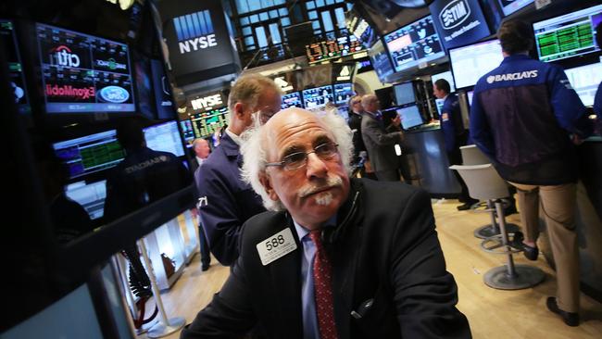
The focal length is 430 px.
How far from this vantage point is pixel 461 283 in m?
3.82

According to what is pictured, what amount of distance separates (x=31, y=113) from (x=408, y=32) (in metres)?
7.01

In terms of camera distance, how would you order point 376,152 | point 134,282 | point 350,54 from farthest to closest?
point 350,54
point 376,152
point 134,282

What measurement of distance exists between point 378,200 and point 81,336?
122 centimetres

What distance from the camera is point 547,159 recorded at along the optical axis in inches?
111

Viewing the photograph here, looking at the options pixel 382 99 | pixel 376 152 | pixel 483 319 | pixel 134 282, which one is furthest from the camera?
pixel 382 99

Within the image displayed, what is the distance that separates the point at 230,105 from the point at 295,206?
3.50ft

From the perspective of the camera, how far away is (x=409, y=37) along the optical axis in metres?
7.01

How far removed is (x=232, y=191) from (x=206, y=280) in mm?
4054

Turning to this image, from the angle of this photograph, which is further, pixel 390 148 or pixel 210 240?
pixel 390 148

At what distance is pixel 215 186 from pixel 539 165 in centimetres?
215

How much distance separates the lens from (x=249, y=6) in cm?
2233

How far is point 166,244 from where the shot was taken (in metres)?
5.88

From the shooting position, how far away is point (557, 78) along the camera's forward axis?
2734 mm

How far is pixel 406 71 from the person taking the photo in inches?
316

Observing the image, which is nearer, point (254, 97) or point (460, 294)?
point (254, 97)

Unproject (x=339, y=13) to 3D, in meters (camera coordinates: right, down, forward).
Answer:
(2.00, -8.10, 22.56)

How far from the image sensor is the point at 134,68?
3.43 ft

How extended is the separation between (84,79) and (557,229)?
2.94 metres

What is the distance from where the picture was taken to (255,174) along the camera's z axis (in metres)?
1.53

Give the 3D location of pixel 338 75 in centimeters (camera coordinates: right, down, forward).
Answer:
(116, -291, 1345)

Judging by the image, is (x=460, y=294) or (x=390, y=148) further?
(x=390, y=148)

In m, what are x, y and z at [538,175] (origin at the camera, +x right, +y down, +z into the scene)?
(1.57, 0.04, 2.87)
